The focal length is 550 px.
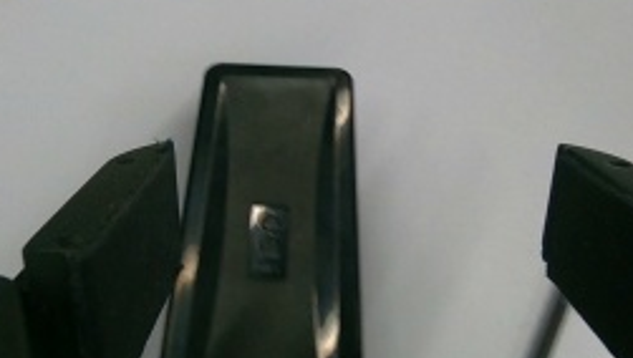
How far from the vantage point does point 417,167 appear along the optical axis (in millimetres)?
199

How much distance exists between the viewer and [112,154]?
0.194 meters

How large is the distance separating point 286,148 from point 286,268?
0.123ft

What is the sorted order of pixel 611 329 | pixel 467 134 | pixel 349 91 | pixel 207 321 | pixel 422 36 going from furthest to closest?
1. pixel 422 36
2. pixel 467 134
3. pixel 349 91
4. pixel 207 321
5. pixel 611 329

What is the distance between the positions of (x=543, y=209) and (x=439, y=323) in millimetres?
58

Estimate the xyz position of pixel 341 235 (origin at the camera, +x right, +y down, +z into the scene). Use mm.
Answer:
(7, 16, 153)

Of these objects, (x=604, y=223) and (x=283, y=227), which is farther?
(x=283, y=227)

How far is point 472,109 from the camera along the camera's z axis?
0.700 feet

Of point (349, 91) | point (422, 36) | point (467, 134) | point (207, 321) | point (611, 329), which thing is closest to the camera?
point (611, 329)

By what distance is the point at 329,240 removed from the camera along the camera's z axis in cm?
15.2

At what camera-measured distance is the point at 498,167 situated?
20.0 cm

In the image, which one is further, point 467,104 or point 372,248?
point 467,104

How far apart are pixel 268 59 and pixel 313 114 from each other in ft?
0.196

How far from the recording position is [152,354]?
161 mm

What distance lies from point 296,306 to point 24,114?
13.1cm

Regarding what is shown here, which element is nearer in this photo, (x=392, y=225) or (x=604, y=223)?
(x=604, y=223)

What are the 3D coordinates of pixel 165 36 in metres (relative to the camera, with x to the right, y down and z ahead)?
(-0.063, -0.059, 0.222)

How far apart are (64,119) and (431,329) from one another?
0.486 feet

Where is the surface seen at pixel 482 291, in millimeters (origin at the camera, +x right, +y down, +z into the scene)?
(53, 36, 177)

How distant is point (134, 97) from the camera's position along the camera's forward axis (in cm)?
20.6

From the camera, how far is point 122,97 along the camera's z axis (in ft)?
0.676

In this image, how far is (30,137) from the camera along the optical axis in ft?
0.640

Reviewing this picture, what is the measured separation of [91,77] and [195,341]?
12.3cm
